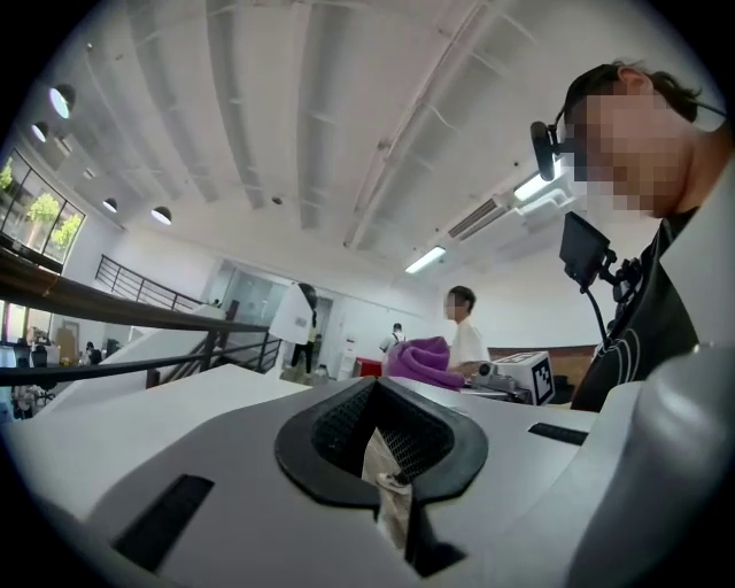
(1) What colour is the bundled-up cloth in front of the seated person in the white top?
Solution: Purple
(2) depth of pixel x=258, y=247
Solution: around 4.10 m
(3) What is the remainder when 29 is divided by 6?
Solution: The remainder is 5.
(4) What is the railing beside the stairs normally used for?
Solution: It gives people something to hold and helps stop them falling.
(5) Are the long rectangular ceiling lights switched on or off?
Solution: Switched on
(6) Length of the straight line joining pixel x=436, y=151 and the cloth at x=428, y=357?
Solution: around 2.71 m
